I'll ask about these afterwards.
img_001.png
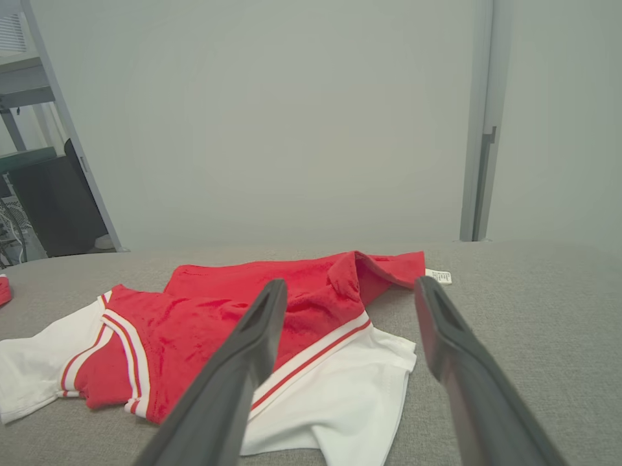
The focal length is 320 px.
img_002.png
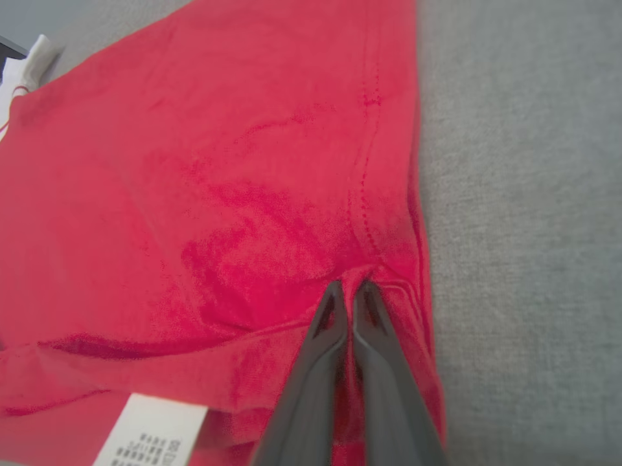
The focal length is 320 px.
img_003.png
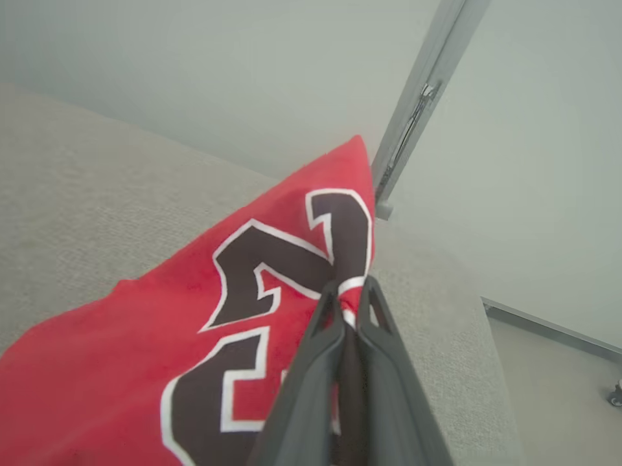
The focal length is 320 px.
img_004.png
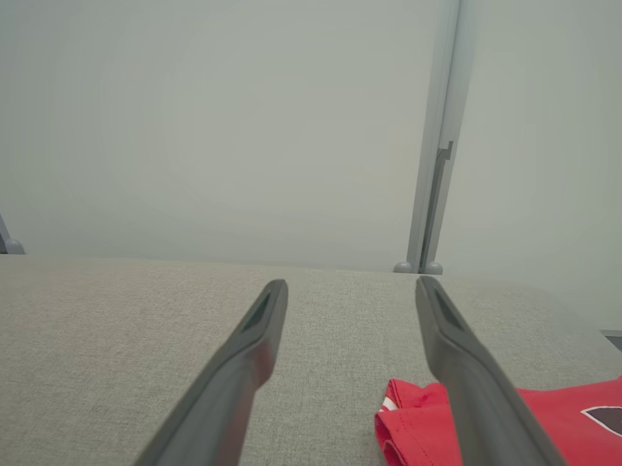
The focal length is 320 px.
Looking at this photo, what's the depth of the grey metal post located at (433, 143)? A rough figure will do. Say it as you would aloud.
sixty-two centimetres
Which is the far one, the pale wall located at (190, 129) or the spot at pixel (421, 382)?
the pale wall located at (190, 129)
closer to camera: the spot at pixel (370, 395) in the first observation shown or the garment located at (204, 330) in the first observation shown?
the spot at pixel (370, 395) in the first observation shown
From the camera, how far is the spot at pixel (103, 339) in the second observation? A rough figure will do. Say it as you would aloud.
fifteen centimetres
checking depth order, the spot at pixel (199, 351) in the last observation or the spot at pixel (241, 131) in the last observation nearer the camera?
the spot at pixel (199, 351) in the last observation
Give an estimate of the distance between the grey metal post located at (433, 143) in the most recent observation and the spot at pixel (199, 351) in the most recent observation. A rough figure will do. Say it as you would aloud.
fifty-five centimetres
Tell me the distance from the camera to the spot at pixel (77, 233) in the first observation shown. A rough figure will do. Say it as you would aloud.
one hundred seventy-two centimetres
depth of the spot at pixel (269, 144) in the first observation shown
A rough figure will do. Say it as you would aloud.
seventy-nine centimetres
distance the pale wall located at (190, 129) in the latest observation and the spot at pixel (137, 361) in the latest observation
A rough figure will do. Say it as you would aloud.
fifty-three centimetres
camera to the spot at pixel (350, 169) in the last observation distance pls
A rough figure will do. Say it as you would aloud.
sixty-six centimetres
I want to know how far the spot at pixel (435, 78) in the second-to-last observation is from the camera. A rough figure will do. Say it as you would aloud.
fifty-six centimetres
